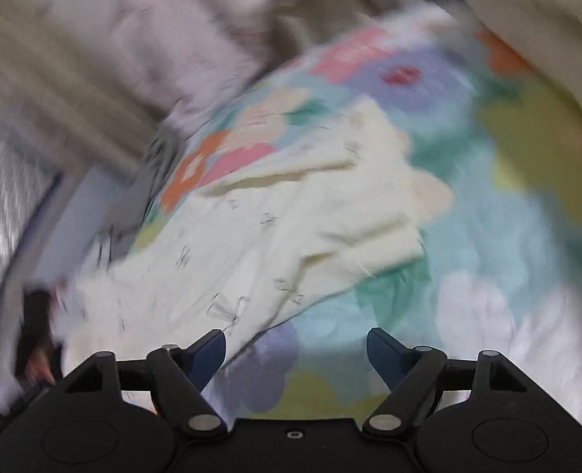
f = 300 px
Query: What's the camera depth reading for the spot at pixel [226, 79]?
Result: 0.609 metres
Query: How far is the spot at pixel [425, 124] from the spot at pixel [71, 253]?
Result: 1.334 metres
Query: Quick check: how far is the spot at pixel [101, 171] from the bedspread at [483, 235]?
Result: 1.522 metres
Query: What is the depth value of the bedspread at [483, 235]?
Result: 0.156 metres
Query: How far into the scene is the spot at pixel [101, 171], counting from the camera?
Result: 1.240 metres
